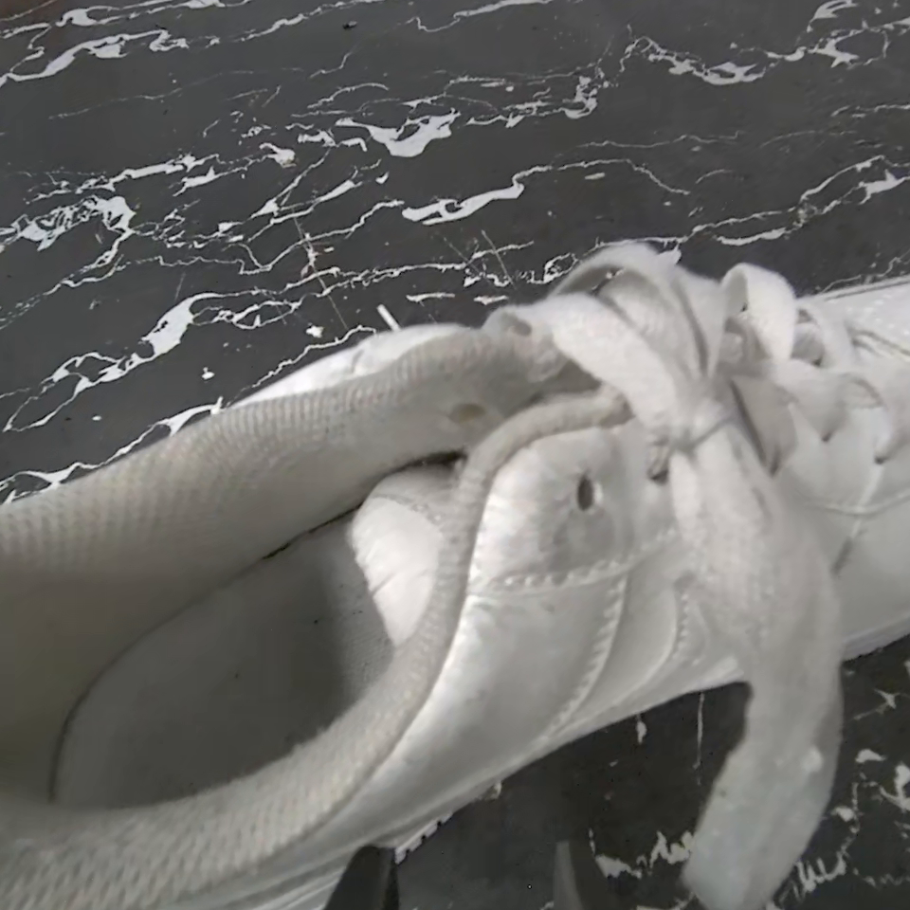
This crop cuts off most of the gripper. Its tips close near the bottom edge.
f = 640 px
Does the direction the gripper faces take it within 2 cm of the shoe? no
